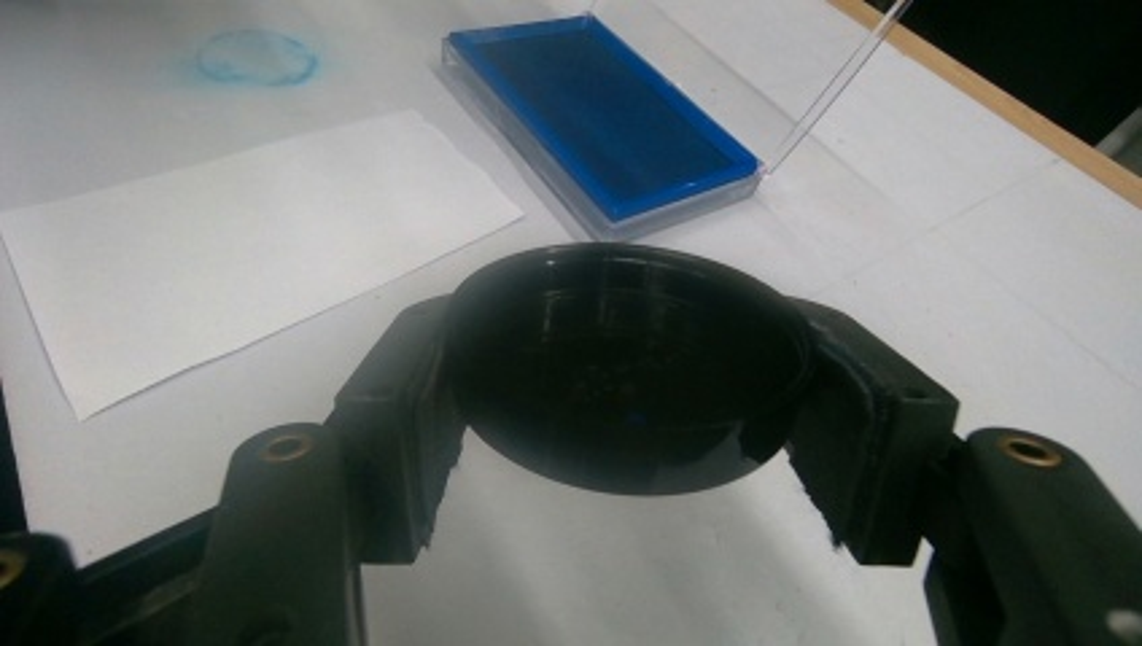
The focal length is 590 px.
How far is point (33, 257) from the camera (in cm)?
17.7
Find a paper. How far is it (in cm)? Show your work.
Position in the image: (176, 262)
Opposite edges: (35, 320), (443, 137)
Span in pixels = sqrt((443 - 35)**2 + (320 - 137)**2) = 447 px
Actual span ~ 14.9 cm
Distance from the camera = focal length * actual span / span in pixels = 590 * 14.9 / 447 = 19.7 cm
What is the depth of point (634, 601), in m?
0.149
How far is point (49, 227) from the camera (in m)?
0.185
